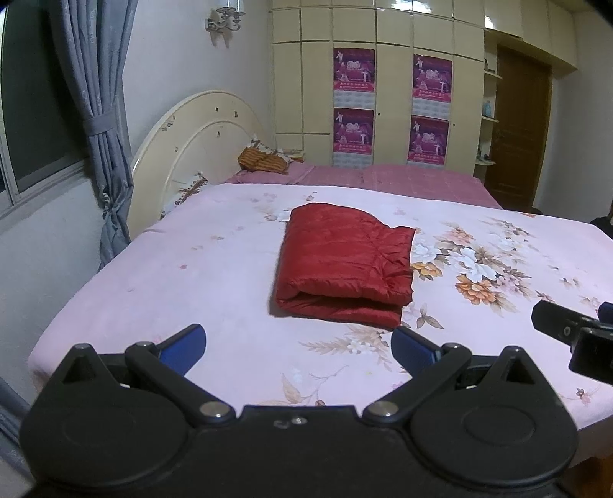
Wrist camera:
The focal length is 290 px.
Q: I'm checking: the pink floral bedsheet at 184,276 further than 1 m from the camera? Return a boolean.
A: false
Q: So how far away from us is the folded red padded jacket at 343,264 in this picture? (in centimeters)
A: Around 46.5 cm.
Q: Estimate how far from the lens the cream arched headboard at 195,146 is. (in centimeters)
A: About 139.0 cm from the camera.
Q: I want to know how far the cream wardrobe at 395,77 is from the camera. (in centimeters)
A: That's 211.9 cm.
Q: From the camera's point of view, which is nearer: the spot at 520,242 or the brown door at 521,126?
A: The nearer one is the spot at 520,242.
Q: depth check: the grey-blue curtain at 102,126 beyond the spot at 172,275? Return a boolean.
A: true
